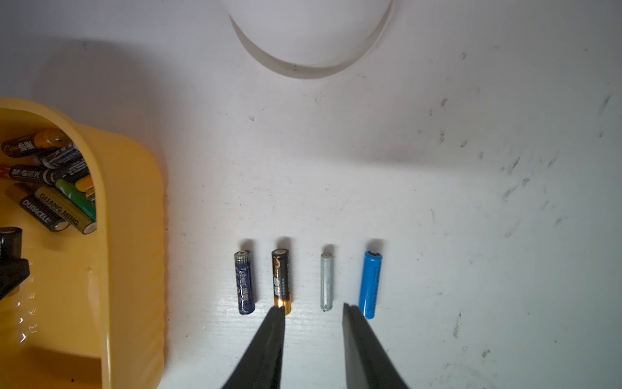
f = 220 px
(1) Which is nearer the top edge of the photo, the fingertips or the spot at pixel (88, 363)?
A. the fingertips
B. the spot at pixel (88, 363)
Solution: A
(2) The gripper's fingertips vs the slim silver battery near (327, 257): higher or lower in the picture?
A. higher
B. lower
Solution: B
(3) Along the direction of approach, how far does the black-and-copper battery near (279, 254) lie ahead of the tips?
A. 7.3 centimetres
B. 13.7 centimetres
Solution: A
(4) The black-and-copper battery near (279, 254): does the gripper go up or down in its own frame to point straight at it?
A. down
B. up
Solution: A
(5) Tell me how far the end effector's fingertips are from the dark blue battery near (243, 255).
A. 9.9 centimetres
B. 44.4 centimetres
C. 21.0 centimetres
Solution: A
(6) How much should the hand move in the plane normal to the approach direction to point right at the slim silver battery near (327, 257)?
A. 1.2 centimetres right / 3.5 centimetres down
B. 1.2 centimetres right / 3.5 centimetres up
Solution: A
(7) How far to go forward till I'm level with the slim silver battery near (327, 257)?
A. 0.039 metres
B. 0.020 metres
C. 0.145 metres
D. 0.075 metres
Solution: D
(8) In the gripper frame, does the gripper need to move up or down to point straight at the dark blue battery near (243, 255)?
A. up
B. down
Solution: B
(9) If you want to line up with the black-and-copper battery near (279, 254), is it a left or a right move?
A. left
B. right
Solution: A
